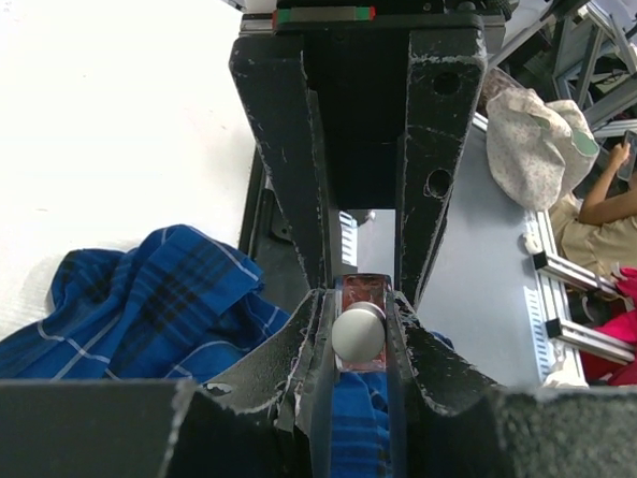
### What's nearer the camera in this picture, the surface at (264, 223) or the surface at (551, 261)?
The surface at (264, 223), it seems.

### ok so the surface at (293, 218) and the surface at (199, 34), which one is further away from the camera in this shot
The surface at (199, 34) is deeper.

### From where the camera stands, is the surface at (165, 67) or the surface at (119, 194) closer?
That's the surface at (119, 194).

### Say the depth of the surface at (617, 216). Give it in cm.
Approximately 131.9 cm.

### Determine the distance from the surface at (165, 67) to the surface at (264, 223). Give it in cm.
About 20.8 cm, straight-line.

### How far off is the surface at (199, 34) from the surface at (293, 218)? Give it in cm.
Roughly 50.4 cm.

